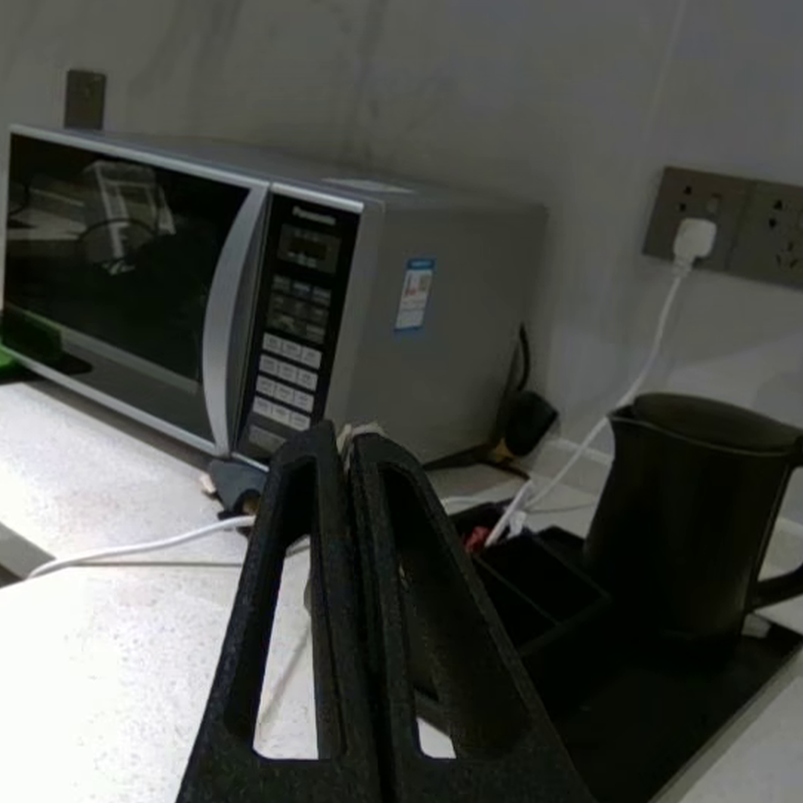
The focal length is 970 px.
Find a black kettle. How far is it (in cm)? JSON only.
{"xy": [710, 455], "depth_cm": 68.9}
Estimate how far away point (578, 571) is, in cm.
72.3
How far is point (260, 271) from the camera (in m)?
0.847
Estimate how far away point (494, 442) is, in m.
1.114
